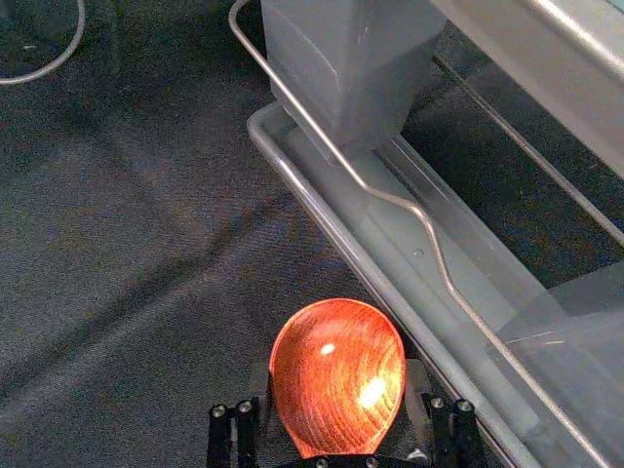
What's the 3D distance the point at (x=316, y=334) to the spoon bowl seen at (x=338, y=374)? Reply in plain English. Answer: About 0.8 in.
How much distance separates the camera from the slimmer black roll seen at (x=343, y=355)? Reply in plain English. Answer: This photo doesn't show any slimmer black roll.
